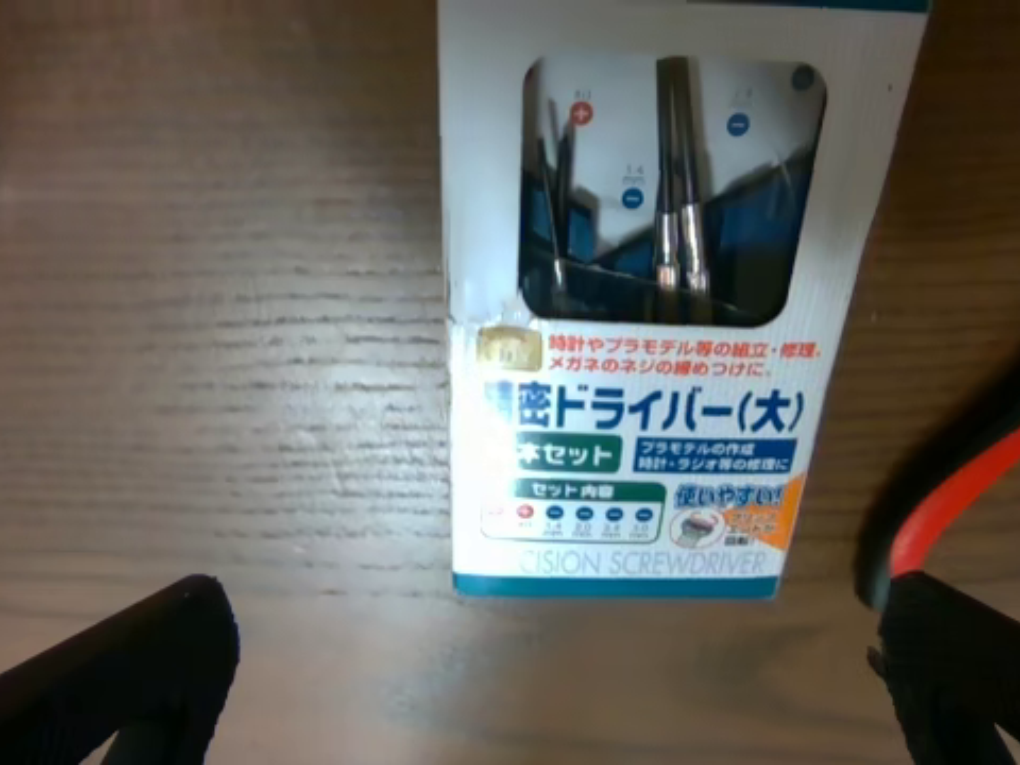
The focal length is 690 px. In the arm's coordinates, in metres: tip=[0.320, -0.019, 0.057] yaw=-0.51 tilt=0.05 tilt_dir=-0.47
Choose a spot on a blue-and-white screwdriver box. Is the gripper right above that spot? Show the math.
Blue-and-white screwdriver box: pixel (661, 383)
Going straight down, the gripper lands at: (532, 451)
Offset right in the picture ≈ 0.024 m
Offset up in the picture ≈ 0.016 m
Picture right, in the arm's axes = (cos(yaw), sin(yaw)) = (cos(-0.51), sin(-0.51)) = (0.873, -0.488)
Picture up, in the arm's axes = (-sin(yaw), cos(yaw)) = (0.488, 0.873)
Move = offset right × picture right + offset up × picture up = 0.024 × (0.873, -0.488) + 0.016 × (0.488, 0.873) = (0.029, 0.002) m
New position = tip + move = (0.320, -0.019) + (0.029, 0.002) = (0.349, -0.017) m
Length of the move = √(0.029² + 0.002²) = 0.029 m
Lined up (within 0.02 m)? 0.029 ≥ 0.02, so no
